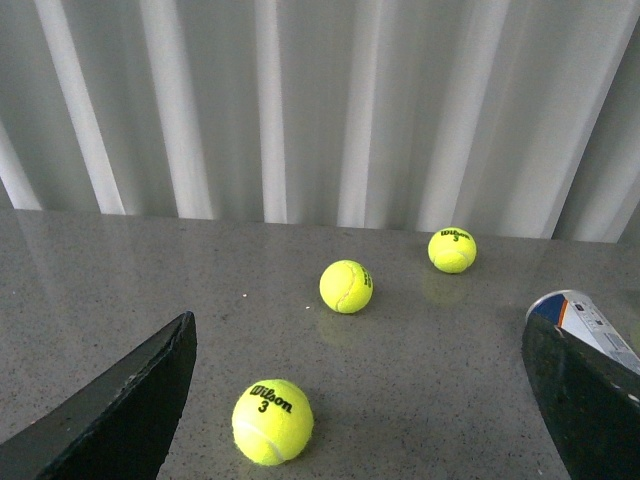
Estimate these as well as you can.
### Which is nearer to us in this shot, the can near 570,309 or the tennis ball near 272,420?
That would be the tennis ball.

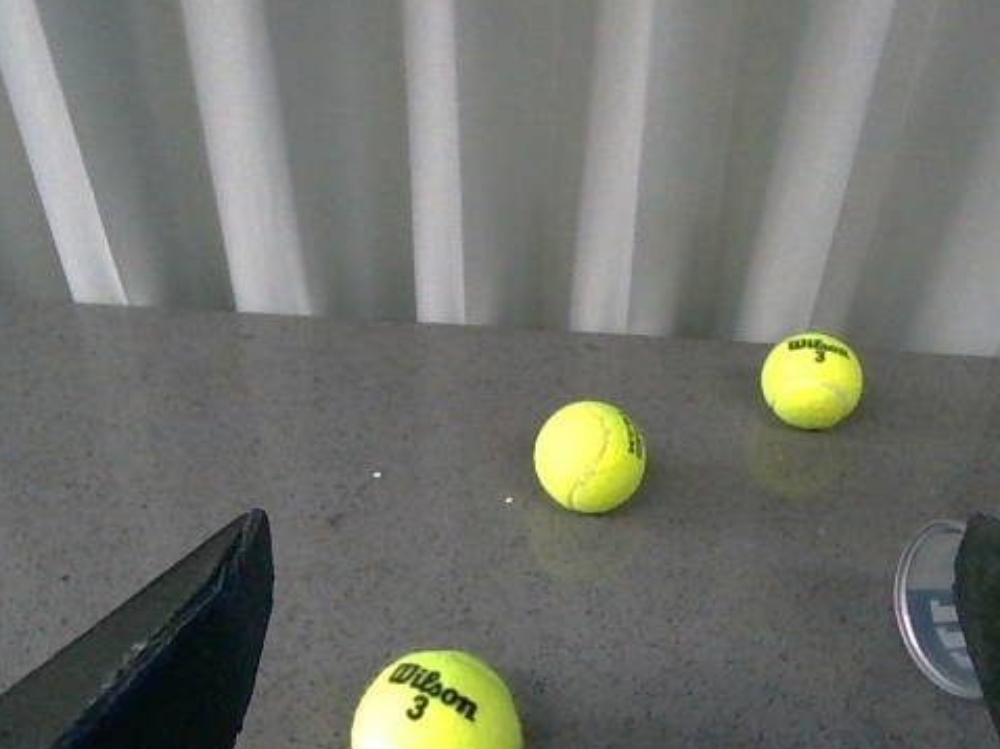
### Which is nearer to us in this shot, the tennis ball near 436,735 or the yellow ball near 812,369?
That would be the tennis ball.

